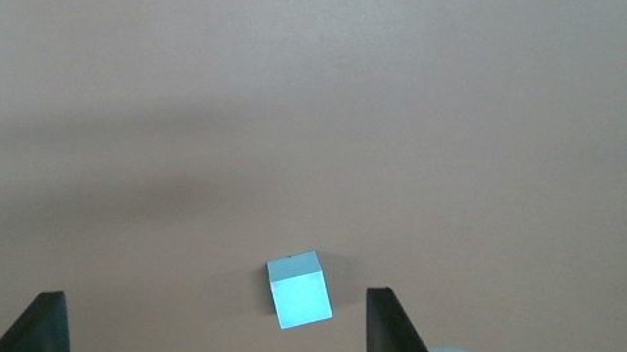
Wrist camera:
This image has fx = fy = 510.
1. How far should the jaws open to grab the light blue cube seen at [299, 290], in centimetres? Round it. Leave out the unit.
6
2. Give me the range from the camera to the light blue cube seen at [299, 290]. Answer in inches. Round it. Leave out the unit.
23
